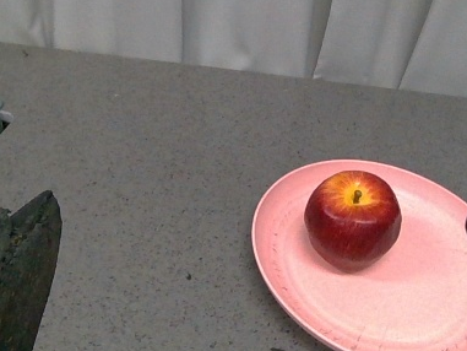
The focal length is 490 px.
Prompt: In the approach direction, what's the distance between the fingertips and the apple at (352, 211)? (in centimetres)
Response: ~22.9 centimetres

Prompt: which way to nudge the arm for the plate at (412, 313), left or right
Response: Right

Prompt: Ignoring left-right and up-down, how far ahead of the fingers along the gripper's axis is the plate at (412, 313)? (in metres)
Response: ~0.186 metres

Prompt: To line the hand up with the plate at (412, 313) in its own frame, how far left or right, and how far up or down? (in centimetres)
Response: Right: 15.3 centimetres, then down: 27.2 centimetres

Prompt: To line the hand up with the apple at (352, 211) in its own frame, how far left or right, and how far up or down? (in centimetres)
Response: Right: 10.4 centimetres, then down: 20.0 centimetres

